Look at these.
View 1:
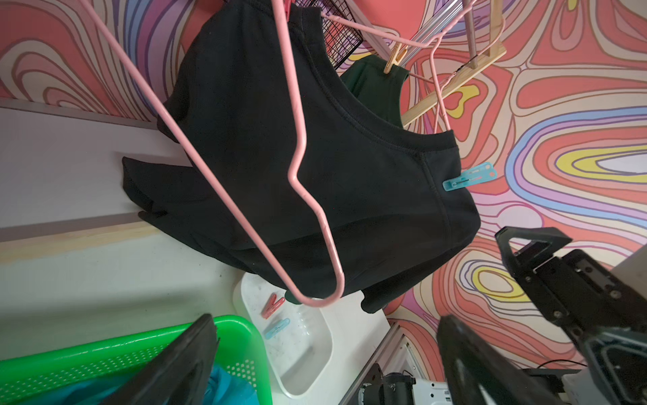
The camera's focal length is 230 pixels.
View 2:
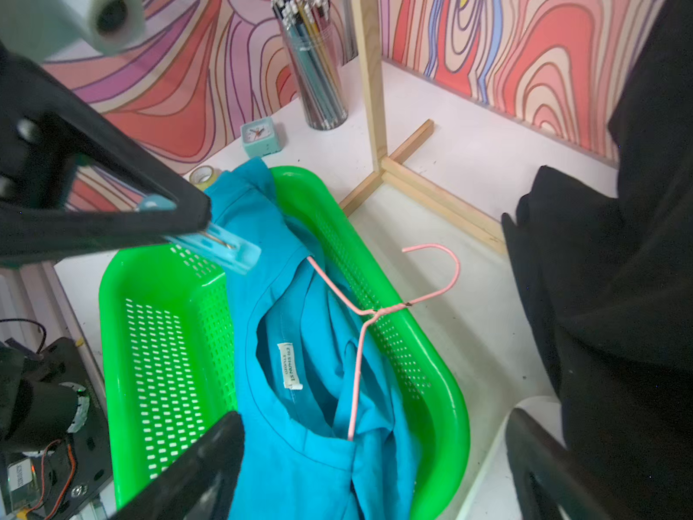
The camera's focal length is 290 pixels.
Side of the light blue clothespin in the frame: left.
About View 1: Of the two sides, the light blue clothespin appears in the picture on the right.
